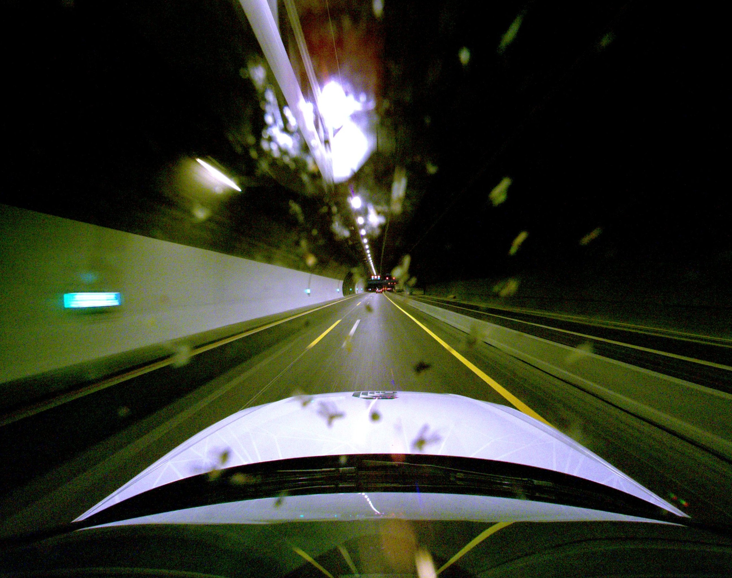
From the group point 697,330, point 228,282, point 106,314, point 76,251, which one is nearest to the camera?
point 76,251

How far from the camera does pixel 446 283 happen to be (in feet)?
133

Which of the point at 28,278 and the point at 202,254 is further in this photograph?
the point at 202,254

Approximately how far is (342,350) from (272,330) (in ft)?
14.6

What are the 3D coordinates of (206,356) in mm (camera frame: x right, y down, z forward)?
(-3890, 1606, 6488)

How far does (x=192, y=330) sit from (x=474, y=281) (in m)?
26.0

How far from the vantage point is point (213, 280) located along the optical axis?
10.9 metres

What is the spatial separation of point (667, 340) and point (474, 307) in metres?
12.5

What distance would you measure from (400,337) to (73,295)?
781cm

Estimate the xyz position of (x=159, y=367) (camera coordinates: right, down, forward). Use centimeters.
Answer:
(-429, 161, 555)

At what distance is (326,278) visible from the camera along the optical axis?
115ft

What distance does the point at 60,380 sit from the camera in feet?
15.1

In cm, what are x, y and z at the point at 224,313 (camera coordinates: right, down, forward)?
(-618, 107, 1157)

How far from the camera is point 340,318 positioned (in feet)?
46.6

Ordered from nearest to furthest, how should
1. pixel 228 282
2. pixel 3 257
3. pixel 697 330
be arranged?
pixel 3 257 < pixel 697 330 < pixel 228 282

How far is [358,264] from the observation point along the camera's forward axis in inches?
2171

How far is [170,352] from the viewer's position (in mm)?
6632

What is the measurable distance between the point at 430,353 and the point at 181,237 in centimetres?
834

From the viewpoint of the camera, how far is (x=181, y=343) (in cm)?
772

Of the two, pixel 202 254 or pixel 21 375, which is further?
pixel 202 254

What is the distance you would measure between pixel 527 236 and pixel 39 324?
2008 centimetres

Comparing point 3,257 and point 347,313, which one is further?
point 347,313

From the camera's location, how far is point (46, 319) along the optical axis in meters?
5.36
